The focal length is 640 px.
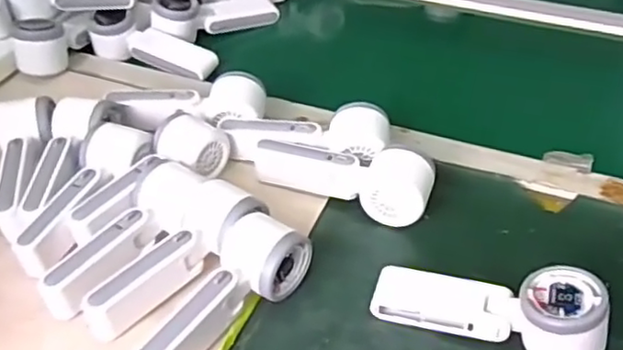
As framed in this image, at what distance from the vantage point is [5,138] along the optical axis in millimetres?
608

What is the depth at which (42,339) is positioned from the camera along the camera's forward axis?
19.38 inches

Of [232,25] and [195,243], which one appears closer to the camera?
[195,243]

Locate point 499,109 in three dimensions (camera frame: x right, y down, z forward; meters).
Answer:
(0.293, -0.101, 1.020)

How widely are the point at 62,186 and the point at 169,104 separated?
5.75 inches

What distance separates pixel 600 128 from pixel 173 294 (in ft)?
2.336

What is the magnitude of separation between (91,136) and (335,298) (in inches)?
10.85

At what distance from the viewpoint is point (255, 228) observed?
50.4cm

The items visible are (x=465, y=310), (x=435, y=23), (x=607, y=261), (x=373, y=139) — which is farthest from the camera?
(x=435, y=23)

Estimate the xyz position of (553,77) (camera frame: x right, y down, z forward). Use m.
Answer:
(0.359, -0.144, 0.974)

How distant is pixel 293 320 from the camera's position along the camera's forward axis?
1.655ft

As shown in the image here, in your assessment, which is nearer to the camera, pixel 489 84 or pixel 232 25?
pixel 232 25

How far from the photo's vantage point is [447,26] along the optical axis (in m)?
0.986

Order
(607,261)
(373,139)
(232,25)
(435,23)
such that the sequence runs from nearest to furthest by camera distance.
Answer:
(607,261) → (373,139) → (232,25) → (435,23)

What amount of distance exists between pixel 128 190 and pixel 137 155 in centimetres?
5.0

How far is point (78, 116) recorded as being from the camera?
24.93 inches

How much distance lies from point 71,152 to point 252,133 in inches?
6.69

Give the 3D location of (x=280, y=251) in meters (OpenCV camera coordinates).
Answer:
(-0.024, 0.058, 0.488)

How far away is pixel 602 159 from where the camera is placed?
37.90 inches

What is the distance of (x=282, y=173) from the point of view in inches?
23.92

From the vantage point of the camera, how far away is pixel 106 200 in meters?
0.551

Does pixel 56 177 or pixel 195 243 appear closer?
pixel 195 243

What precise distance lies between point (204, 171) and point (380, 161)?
0.552ft
